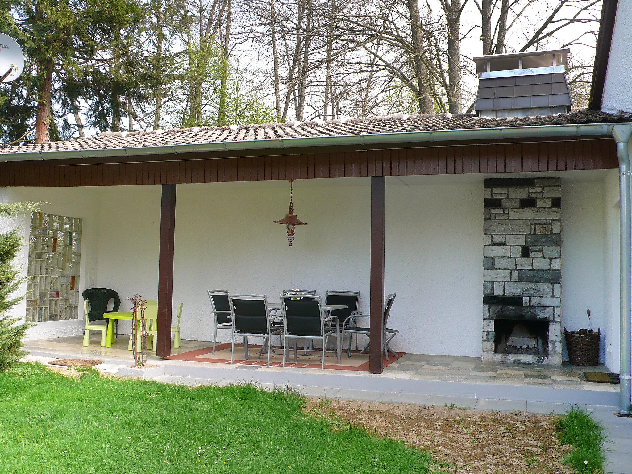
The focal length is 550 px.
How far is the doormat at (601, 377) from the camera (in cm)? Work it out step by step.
Edges: (584, 376), (619, 378)
True span: about 36.5 cm
Span in the image = sqrt((619 - 584)^2 + (378 - 376)^2) = 35 px
Distance = focal length * true span / span in the image = 550 * 36.5 / 35 = 573.6 cm
